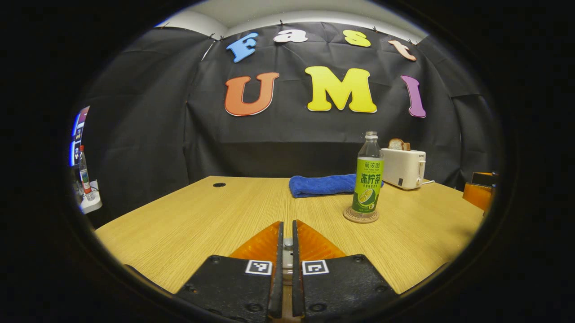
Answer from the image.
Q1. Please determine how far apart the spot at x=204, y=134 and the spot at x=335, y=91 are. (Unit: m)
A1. 0.761 m.

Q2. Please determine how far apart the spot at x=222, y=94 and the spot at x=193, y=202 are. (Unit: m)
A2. 0.696 m.

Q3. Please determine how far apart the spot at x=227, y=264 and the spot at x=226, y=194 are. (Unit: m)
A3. 0.436 m.

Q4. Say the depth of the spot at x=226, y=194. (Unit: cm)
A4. 45.7 cm.

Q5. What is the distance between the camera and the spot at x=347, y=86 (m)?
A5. 0.566 m.

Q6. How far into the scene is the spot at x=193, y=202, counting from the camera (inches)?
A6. 13.8 in.

